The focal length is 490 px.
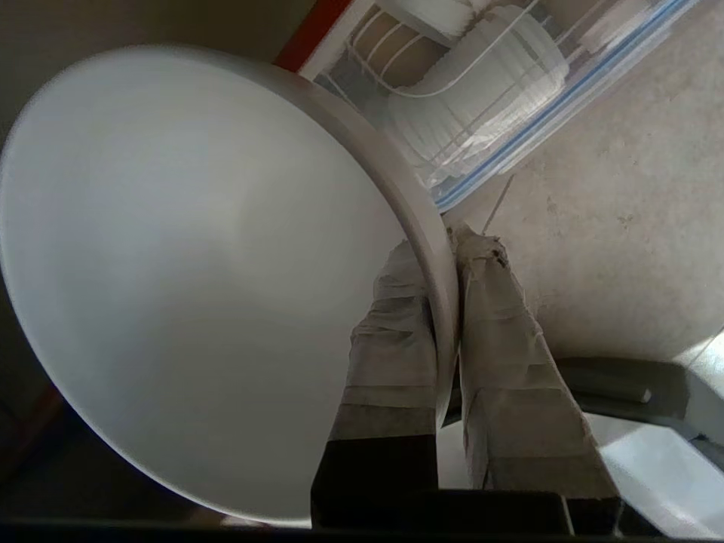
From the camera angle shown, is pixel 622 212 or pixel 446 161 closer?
pixel 446 161

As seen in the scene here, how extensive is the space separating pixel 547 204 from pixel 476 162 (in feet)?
1.03

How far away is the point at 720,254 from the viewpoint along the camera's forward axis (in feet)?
1.80

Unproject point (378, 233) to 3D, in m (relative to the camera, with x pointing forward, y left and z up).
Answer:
(0.142, -0.005, 0.011)

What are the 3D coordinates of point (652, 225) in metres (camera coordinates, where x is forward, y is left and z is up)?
(0.572, -0.362, 0.058)

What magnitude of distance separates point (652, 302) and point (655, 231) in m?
0.10

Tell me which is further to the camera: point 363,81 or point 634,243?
point 634,243

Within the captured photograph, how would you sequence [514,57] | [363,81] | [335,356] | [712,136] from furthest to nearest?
[712,136]
[363,81]
[514,57]
[335,356]

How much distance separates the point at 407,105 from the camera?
0.37 metres

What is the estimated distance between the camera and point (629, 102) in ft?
1.77

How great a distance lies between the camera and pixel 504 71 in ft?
1.08

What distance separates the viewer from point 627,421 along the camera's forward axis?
456mm

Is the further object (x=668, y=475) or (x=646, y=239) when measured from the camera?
(x=646, y=239)

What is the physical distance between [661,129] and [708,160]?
0.06 meters

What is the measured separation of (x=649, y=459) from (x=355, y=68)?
46.6cm

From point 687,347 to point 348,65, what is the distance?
21.73 inches

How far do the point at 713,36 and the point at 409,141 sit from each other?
0.39 m

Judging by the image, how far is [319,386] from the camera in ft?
0.53

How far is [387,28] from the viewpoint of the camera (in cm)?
37.7

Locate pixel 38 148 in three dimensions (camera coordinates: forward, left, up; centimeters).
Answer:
(12.8, 8.0, 3.1)

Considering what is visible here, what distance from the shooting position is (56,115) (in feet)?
0.40

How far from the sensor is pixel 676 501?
0.47 m

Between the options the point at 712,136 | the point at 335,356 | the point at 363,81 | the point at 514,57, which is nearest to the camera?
the point at 335,356
